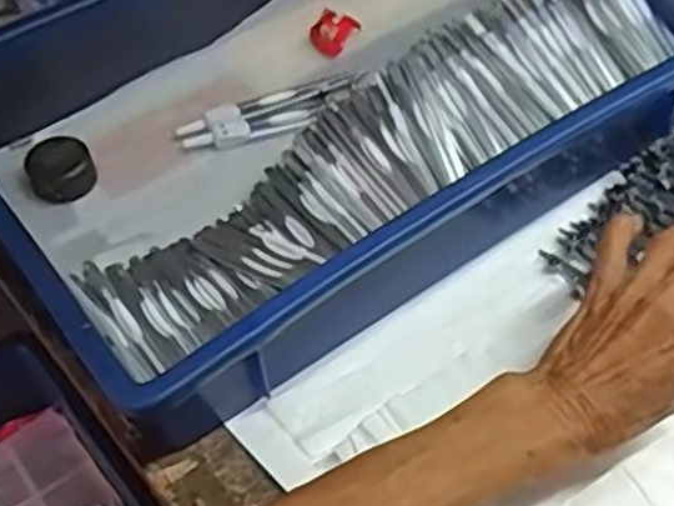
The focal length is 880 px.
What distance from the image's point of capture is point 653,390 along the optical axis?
1.198 feet

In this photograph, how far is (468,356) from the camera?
0.466m

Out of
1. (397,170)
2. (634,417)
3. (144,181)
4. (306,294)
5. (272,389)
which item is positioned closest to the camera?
(634,417)

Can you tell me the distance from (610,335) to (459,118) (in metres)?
0.184

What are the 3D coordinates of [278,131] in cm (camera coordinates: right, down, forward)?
(-3.6, -7.5, 57.9)

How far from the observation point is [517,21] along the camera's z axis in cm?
54.4

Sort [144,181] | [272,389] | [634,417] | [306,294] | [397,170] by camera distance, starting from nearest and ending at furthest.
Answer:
[634,417] → [306,294] → [272,389] → [397,170] → [144,181]

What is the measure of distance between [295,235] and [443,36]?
0.489 ft

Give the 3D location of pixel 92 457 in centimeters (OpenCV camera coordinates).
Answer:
(-18.1, 15.4, 65.2)

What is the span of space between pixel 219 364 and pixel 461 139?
21.0cm

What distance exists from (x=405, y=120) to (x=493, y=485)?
0.240 meters

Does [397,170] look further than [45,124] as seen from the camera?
No

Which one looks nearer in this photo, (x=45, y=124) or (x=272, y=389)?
(x=272, y=389)

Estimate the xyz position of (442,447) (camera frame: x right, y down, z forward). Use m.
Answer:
(0.043, 0.079, 0.346)

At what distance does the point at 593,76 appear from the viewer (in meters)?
0.542

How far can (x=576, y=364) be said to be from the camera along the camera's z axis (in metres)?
0.380

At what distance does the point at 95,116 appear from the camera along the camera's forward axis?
2.023ft

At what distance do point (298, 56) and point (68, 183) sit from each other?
0.609ft

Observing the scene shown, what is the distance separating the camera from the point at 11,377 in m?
0.639

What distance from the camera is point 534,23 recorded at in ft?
1.788

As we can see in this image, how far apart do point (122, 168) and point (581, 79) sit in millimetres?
290

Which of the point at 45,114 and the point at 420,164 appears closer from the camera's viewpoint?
the point at 420,164

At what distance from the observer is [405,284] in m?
0.489
